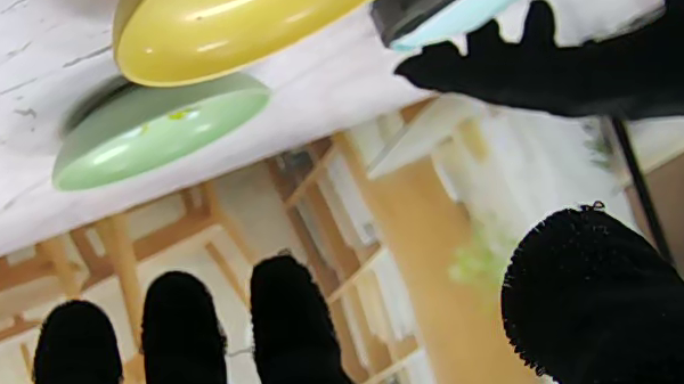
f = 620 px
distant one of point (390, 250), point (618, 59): Point (390, 250)
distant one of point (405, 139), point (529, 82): Point (405, 139)
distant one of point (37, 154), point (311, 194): Point (311, 194)
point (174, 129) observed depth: 0.274 meters
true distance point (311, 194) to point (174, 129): 0.412 meters
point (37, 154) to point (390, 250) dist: 0.525 meters
